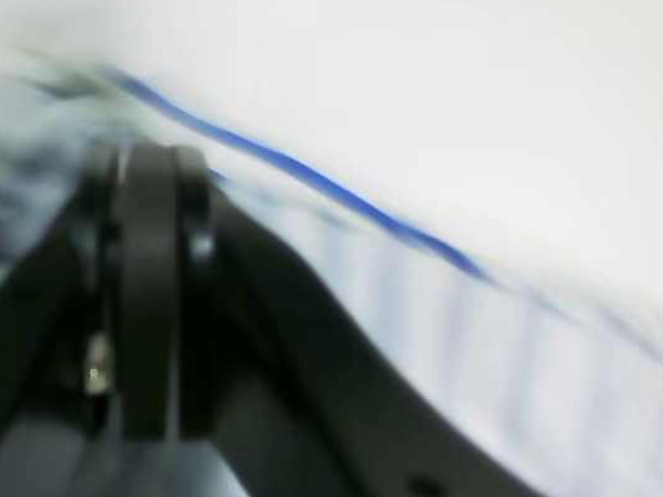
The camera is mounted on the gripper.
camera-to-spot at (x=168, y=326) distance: 8.7 centimeters
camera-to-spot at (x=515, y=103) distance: 25.7 centimeters
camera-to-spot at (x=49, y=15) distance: 25.4 centimeters
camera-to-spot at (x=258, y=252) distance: 9.2 centimeters
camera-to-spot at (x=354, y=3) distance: 26.3 centimeters
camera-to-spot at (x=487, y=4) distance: 26.6 centimeters
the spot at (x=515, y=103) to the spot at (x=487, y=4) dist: 3.9 centimeters
